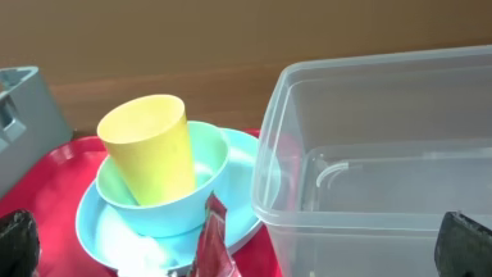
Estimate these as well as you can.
Input: Left or right of the claw is the pale blue bowl @ (156,221)?
Output: left
Input: Does the yellow cup @ (162,182) appear on the left or right relative to the tool tip?
Output: left
Input: Along the line the hand is pointing, how far ahead of the fingertips does the yellow cup @ (162,182) lie (inches)? Roughly is fine.
Output: 8 in
Input: What's the depth of the pale blue bowl @ (156,221) in this frame (inches)? Roughly is fine.
Output: 12 in
